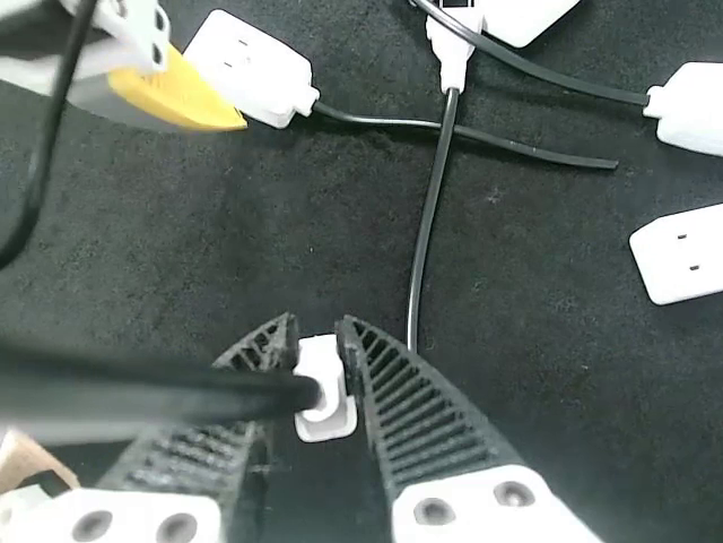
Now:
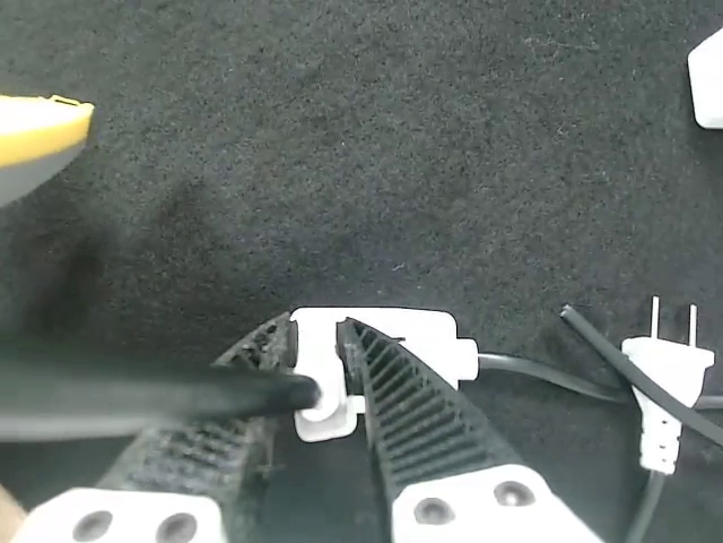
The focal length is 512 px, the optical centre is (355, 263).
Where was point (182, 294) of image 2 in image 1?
[93, 246]
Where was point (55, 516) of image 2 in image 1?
on the gripper
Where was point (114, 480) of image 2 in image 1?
on the gripper
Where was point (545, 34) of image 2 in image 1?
out of view
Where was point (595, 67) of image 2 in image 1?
out of view
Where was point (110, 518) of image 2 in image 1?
on the gripper
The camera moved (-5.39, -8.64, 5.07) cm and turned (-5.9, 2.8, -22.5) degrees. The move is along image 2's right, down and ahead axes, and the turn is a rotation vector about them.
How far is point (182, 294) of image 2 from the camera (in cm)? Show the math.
Same point in image 1: (93, 246)
Lens distortion: small
With the camera's turn undone = (93, 246) rotated by (5.9, -2.8, 22.5) degrees = (94, 84)
Shift in y = 84 − 294 = -210 px
Pixels from centre = 84 − 263 = -179 px
Depth = (focal length × move down − pixels from centre × move ahead) / shift = (512 × (-8.64) − (-179) × 5.07) / (-210) = (-4423.68 − (-907.53)) / (-210) = -3516.15 / (-210) = 16.7 cm
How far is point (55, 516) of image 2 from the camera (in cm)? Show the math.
Same point in image 1: it moves with the camera, so can't triangulate
Depth ≈ 7.2 cm
